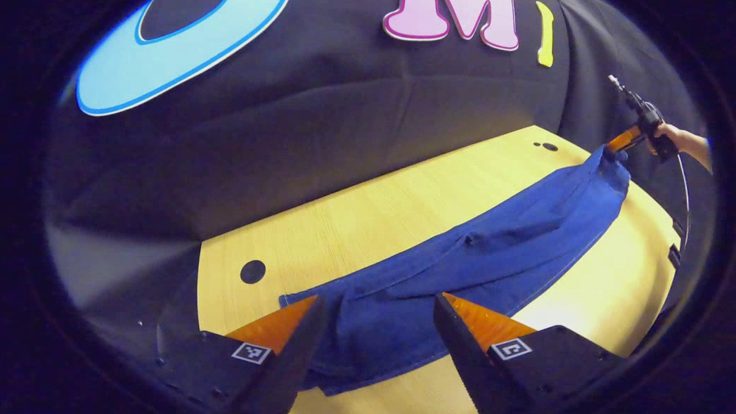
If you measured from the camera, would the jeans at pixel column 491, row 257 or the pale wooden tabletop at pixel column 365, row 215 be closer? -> Closer: the jeans
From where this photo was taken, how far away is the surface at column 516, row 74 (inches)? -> The camera is 14.7 in from the surface at column 516, row 74.
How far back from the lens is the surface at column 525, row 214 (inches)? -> 13.7 in, roughly.
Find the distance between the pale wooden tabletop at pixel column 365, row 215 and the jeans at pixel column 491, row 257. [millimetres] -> Close to 236 mm.
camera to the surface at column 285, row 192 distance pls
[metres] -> Around 0.394 m.
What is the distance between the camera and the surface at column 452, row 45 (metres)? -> Roughly 0.262 m.
